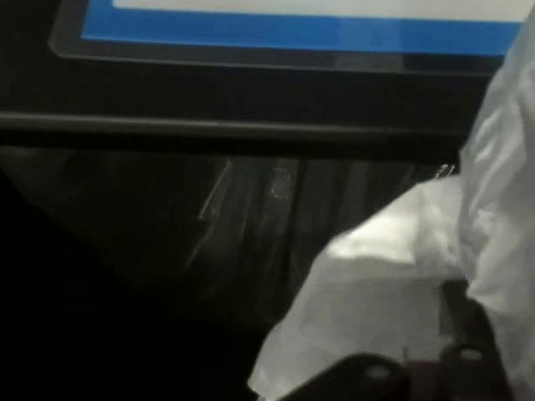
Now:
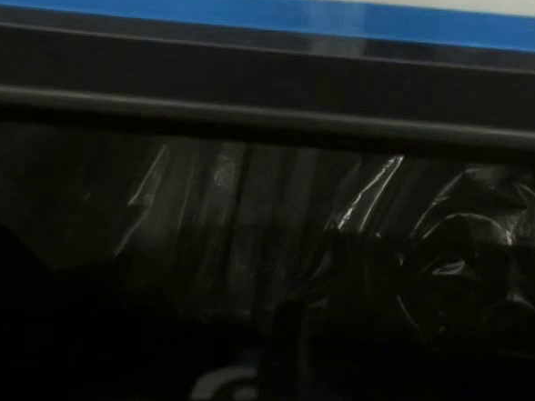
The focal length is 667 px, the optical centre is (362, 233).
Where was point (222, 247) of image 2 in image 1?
[281, 257]
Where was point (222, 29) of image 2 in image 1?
[334, 53]
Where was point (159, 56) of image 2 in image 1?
[277, 82]
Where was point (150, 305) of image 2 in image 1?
[216, 317]
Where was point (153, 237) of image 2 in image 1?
[218, 250]
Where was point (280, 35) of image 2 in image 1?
[390, 56]
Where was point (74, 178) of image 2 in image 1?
[152, 197]
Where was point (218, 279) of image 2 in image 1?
[279, 289]
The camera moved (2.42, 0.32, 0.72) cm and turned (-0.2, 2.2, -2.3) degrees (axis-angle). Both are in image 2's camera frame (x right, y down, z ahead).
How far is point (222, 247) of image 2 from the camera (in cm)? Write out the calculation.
Match in image 1: (281, 257)
Lens distortion: small
Corrected for the turn = (281, 257) rotated by (0.2, -2.2, 2.3) degrees = (254, 251)
Shift in x = 254 - 222 = 32 px
Pixels from centre = 254 - 362 = -108 px
Depth = (focal length * move right - pixels from centre * move ahead) / shift = (667 * 2.42 - (-108) * 0.72) / 32 = (1614.14 - (-77.76)) / 32 = 1691.9 / 32 = 52.9 cm
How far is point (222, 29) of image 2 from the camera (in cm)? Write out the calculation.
Match in image 1: (334, 53)
Lens distortion: small
Corrected for the turn = (334, 53) rotated by (0.2, -2.2, 2.3) degrees = (316, 49)
Shift in x = 316 - 222 = 94 px
Pixels from centre = 316 - 362 = -46 px
Depth = (focal length * move right - pixels from centre * move ahead) / shift = (667 * 2.42 - (-46) * 0.72) / 94 = (1614.14 - (-33.12)) / 94 = 1647.26 / 94 = 17.5 cm
